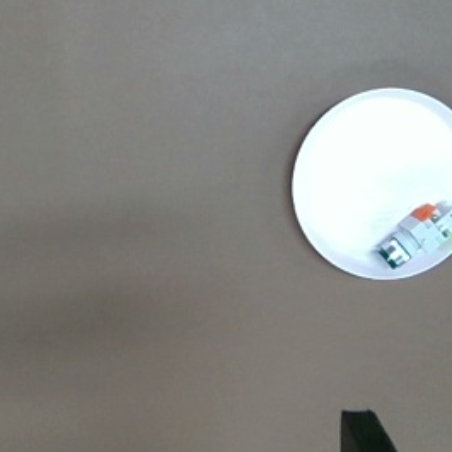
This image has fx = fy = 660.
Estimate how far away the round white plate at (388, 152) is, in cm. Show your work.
Real span ≈ 18.3 cm
Edges: (388, 89), (388, 278)
Span in pixels = 278 - 89 = 189 px
Depth = focal length · real span / span in pixels = 660 · 18.3 / 189 = 63.9 cm
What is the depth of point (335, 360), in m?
0.67
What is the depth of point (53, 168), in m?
0.65
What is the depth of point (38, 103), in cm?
64.0
